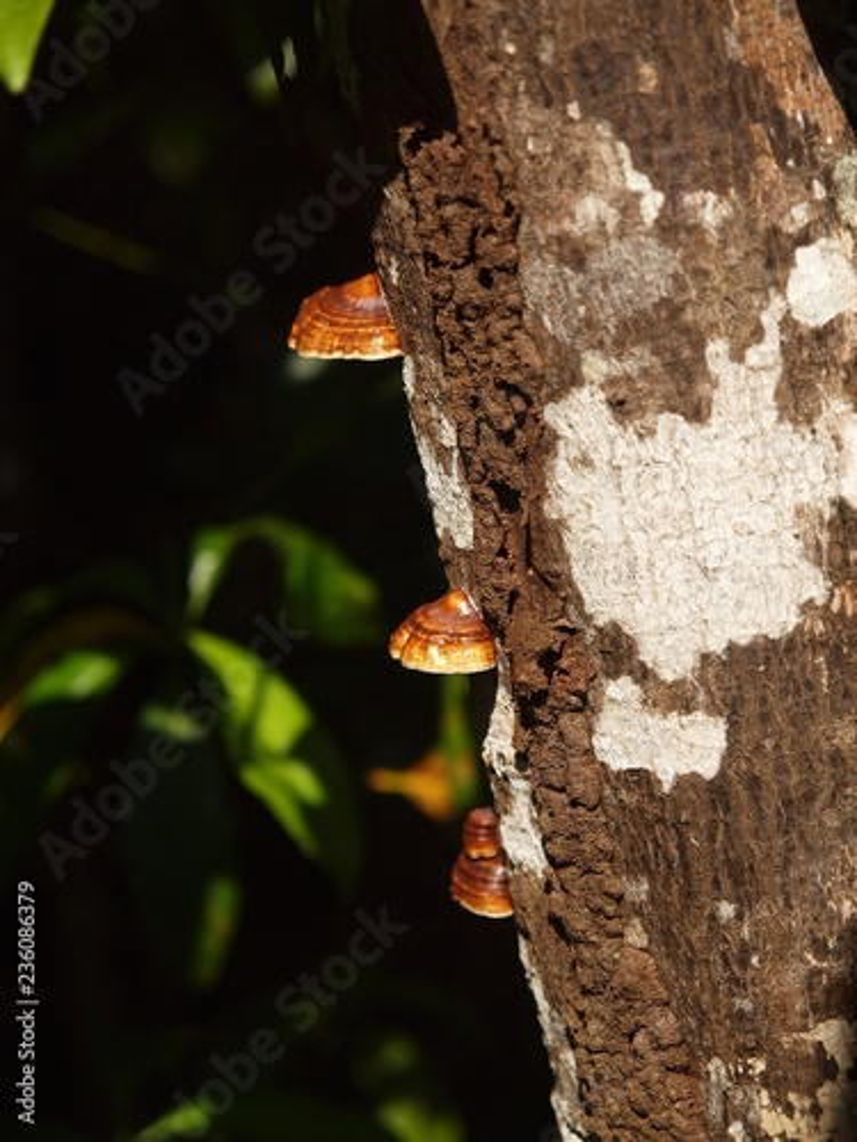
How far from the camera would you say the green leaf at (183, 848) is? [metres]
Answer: Approximately 0.927 m
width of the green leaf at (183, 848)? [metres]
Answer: Approximately 0.050 m
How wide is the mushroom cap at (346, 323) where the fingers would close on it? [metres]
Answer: Approximately 0.037 m
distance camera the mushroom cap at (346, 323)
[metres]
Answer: Approximately 0.745 m
